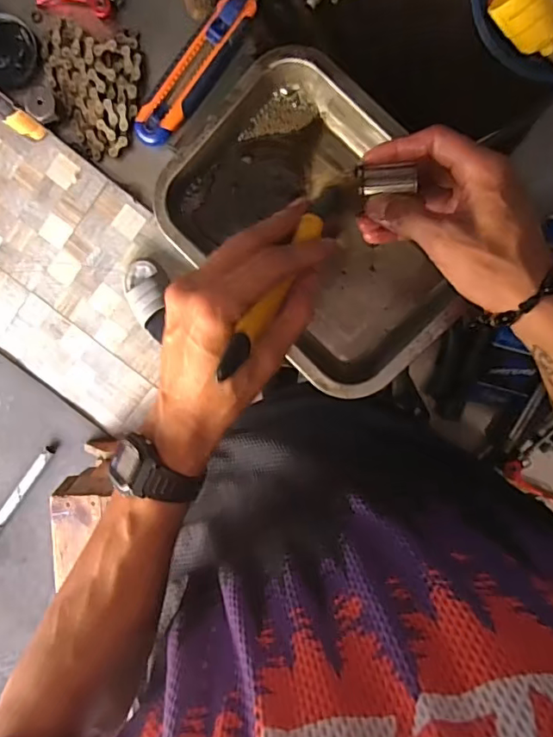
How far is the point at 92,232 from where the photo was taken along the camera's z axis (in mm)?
1334

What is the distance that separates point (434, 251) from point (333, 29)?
0.24 meters

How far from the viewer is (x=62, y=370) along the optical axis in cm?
140.0

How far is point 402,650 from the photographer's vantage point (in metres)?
0.23

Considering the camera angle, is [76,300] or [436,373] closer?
[436,373]

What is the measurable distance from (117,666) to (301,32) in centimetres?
50.5

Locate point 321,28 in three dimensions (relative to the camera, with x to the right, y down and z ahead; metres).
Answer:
(0.036, -0.283, 0.452)

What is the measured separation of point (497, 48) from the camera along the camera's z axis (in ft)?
1.47

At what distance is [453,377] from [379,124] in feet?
0.74

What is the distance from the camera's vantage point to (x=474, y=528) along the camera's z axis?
0.32 m

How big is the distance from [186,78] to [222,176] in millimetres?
82

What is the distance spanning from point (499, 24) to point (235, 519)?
1.433 ft

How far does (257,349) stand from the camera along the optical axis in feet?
1.06

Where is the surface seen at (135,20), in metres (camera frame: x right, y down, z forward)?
(-0.124, -0.301, 0.456)

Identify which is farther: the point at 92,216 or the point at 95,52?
the point at 92,216

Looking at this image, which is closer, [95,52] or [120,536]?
[120,536]

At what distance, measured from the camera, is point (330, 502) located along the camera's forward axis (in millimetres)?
351

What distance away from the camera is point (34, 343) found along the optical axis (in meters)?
1.38

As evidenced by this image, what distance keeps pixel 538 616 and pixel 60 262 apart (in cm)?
136.3

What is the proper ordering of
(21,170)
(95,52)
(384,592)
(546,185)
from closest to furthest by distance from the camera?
(384,592) < (95,52) < (546,185) < (21,170)

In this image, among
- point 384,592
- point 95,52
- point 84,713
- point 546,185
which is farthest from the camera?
point 546,185

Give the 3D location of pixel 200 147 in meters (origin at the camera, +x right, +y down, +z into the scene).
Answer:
(-0.066, -0.186, 0.445)

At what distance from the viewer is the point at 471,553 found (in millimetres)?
293
